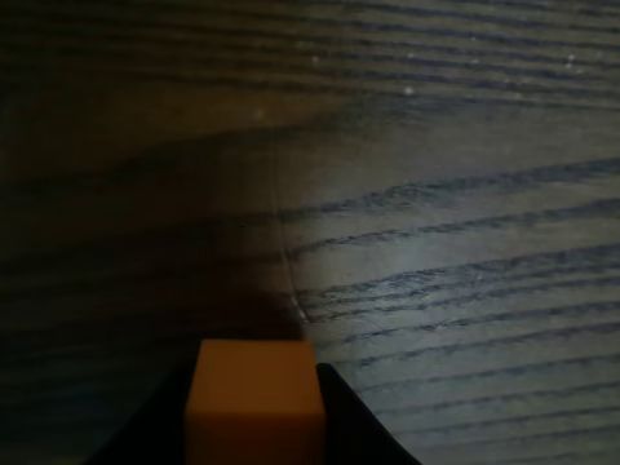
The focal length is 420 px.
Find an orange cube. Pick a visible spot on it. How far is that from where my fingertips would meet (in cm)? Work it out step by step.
Where the fingertips would meet: at (250, 388), depth ≈ 9.6 cm
Orange cube: at (253, 413), depth ≈ 7.2 cm
Forward = object depth - fingertip depth = 7.2 - 9.6 = -2.4 cm
Right of the fingertips ≈ 0.1 cm
Down from the fingertips ≈ -0.5 cm
Total distance = √(forward² + right² + down²) = √((-2.4)² + 0.1² + (-0.5)²) = 2.5 cm
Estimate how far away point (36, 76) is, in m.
0.084
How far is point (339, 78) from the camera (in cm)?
8.9
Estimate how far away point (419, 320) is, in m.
0.104
